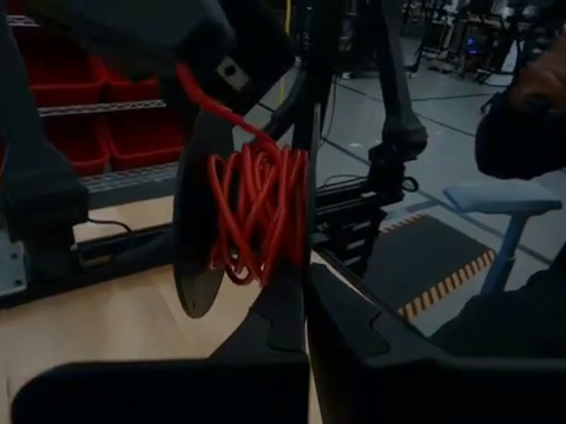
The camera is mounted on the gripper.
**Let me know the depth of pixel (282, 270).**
The distance between the camera and pixel (282, 270) comes out to 9.8cm.

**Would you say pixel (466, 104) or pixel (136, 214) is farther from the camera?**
Looking at pixel (466, 104) and pixel (136, 214), the one further back is pixel (466, 104).

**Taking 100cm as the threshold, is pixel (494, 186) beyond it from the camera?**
no

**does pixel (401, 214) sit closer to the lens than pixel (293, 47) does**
no

